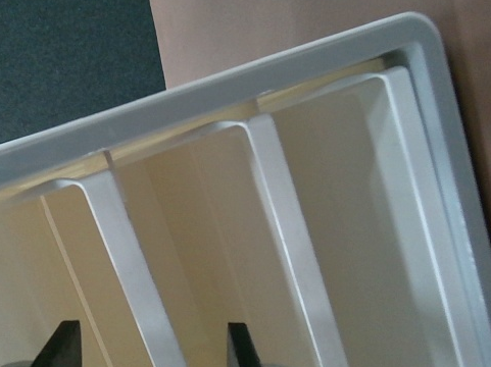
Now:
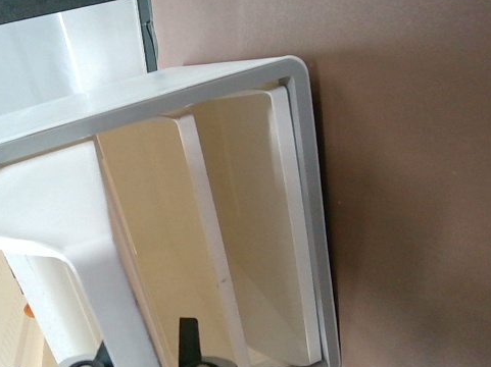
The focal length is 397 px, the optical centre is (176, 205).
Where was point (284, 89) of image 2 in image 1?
[402, 68]
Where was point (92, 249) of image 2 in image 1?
moved
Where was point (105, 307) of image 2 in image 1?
moved
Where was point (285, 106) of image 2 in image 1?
[408, 92]
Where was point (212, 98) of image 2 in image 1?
[302, 80]
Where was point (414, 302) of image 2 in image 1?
out of view
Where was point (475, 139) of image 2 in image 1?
out of view
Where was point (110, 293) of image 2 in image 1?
moved
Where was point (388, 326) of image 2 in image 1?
out of view
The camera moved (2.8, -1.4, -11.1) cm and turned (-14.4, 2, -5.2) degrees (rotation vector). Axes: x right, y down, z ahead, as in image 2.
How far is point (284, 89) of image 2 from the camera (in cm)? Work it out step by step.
In image 1: (402, 68)
Lens distortion: small
With the camera's turn undone = (402, 68) rotated by (14.4, -2, 5.2) degrees = (428, -28)
Disparity in x = 428 − 284 = 144 px
Pixels from centre = 428 − 176 = 252 px
Depth = (focal length × move right − pixels from centre × move ahead) ÷ disparity = (397 × 2.8 − 252 × (-11.1)) ÷ 144 = (1111.6 − (-2797.2)) ÷ 144 = 3908.8 ÷ 144 = 27.1 cm
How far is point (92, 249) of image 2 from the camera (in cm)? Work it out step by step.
In image 1: it moved, so can't triangulate
Estimated depth ≈ 11.4 cm
